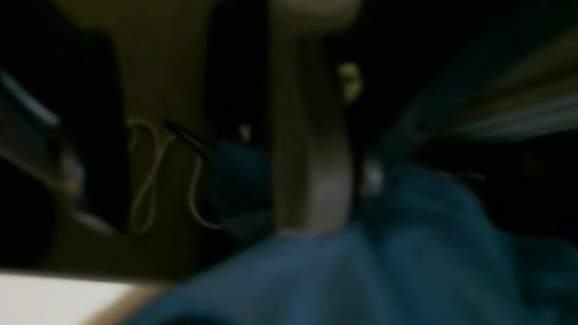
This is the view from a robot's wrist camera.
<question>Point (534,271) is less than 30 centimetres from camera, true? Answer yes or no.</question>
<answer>yes</answer>
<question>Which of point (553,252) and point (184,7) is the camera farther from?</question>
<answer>point (184,7)</answer>
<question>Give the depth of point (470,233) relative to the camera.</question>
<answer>16.3 centimetres</answer>
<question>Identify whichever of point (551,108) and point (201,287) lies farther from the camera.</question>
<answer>point (551,108)</answer>
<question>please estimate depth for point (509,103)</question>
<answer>28.0 centimetres</answer>
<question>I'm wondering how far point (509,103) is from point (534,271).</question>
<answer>12.2 centimetres</answer>
